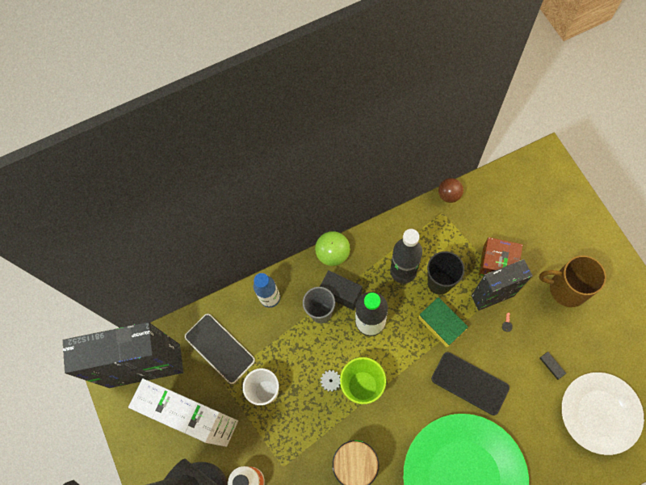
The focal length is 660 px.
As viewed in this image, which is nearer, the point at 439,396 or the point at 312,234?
the point at 439,396

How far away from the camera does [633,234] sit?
2.244 metres

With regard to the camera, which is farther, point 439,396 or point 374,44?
point 439,396

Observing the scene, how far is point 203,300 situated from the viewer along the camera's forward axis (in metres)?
1.494

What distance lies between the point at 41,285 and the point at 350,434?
139.5 centimetres

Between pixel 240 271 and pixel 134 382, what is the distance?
0.653 meters

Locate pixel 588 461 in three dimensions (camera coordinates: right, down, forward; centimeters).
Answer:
(53.8, 44.3, 134.4)

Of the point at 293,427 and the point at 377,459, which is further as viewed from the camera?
the point at 293,427

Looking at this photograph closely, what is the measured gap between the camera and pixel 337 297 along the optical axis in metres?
1.423

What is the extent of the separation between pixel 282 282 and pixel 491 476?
599 millimetres

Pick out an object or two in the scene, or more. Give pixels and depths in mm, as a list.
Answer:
- sponge (442, 322): 1416 mm
- ball (450, 190): 1493 mm
- plate (602, 413): 1369 mm
- gear (328, 378): 1403 mm

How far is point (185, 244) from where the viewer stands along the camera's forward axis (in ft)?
5.511

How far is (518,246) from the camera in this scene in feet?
4.713

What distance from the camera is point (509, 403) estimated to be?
1.388 meters

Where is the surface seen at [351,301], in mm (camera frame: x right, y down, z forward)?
(61, 126, 1410)

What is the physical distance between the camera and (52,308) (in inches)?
89.05

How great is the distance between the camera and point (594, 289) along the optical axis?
4.607ft

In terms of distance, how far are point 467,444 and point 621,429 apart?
31.6 centimetres
